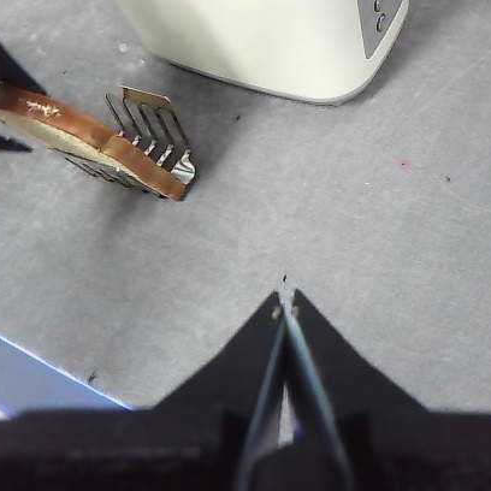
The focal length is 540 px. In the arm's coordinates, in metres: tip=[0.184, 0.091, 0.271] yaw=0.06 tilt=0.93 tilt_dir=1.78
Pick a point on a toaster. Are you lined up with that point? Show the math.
Toaster: pixel (283, 4)
Going straight down, the gripper lands at: (361, 460)
Error right in the picture ≈ -0.028 m
Error up in the picture ≈ 0.269 m
Picture right, in the arm's axes = (cos(yaw), sin(yaw)) = (cos(0.06), sin(0.06)) = (0.998, 0.060)
Picture up, in the arm's axes = (-sin(yaw), cos(yaw)) = (-0.060, 0.998)
Move = error right × picture right + error up × picture up = -0.028 × (0.998, 0.060) + 0.269 × (-0.060, 0.998) = (-0.044, 0.267) m
Goal = tip + move = (0.184, 0.091) + (-0.044, 0.267) = (0.140, 0.358) m
Length of the move = √((-0.044)² + 0.267²) = 0.271 m
Lined up (within 0.02 m)? 0.271 ≥ 0.02, so no
